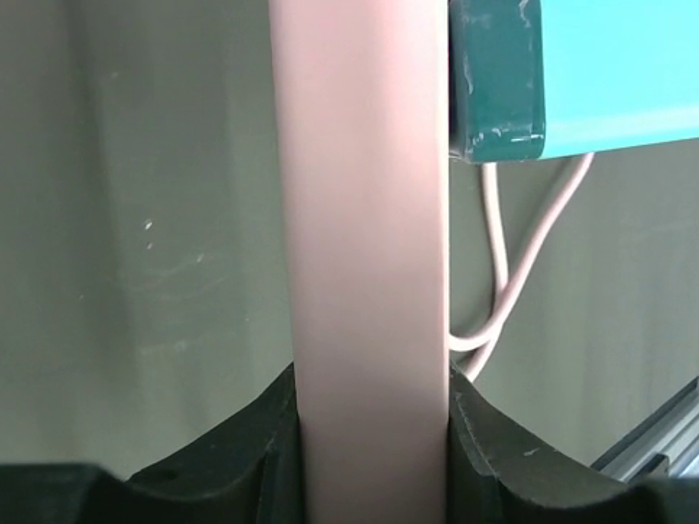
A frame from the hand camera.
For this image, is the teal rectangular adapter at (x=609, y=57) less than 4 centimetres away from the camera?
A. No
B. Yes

A

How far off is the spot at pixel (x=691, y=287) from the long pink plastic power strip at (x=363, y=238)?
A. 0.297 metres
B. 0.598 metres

B

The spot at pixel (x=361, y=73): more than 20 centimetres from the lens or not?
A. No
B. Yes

A

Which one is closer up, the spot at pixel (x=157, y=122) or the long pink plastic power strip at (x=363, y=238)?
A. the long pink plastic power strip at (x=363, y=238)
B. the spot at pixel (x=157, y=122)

A

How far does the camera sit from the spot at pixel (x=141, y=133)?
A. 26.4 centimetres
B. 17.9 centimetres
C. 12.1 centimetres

B

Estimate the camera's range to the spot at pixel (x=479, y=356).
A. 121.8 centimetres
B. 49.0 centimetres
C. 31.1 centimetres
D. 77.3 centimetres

C

